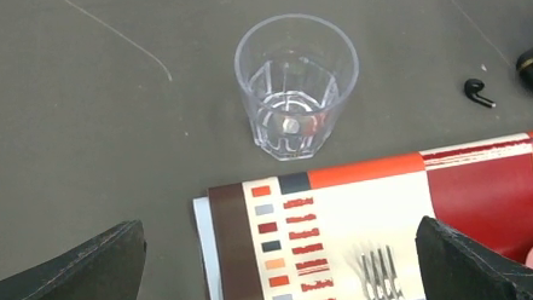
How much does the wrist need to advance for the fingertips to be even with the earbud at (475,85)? About 9.4 in along the axis.
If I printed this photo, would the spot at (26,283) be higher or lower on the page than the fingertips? The spot at (26,283) is lower in the photo.
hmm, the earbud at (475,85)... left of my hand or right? right
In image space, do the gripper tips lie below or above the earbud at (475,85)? In the image, the gripper tips are below the earbud at (475,85).
